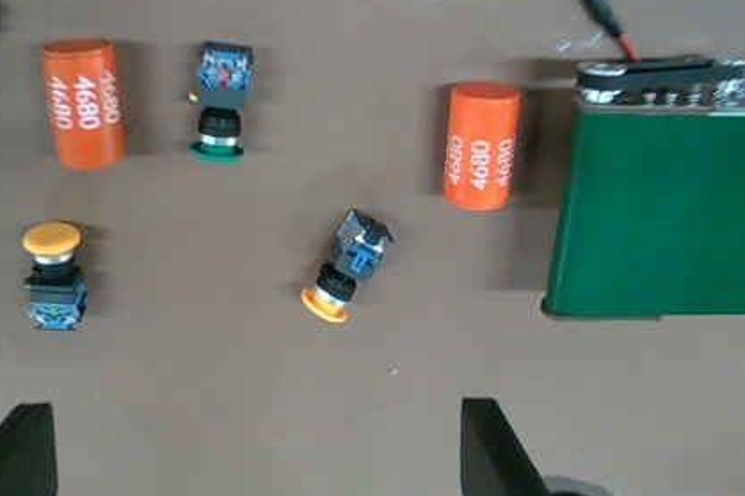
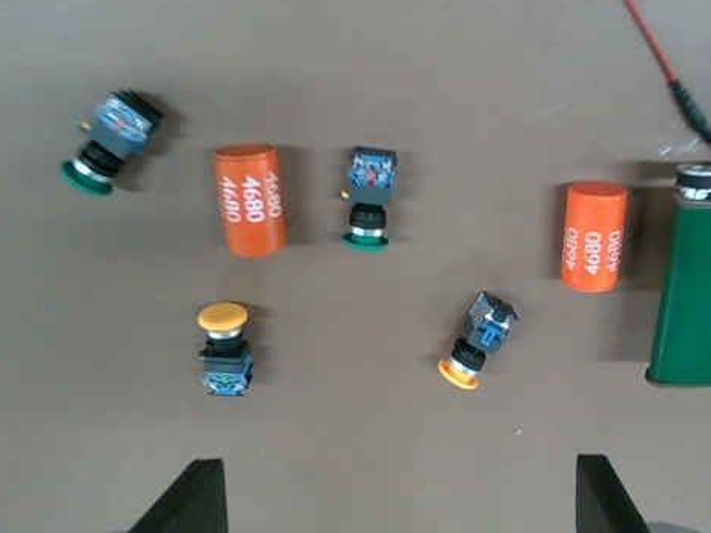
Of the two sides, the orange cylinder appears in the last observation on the left.
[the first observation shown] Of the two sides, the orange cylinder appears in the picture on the left.
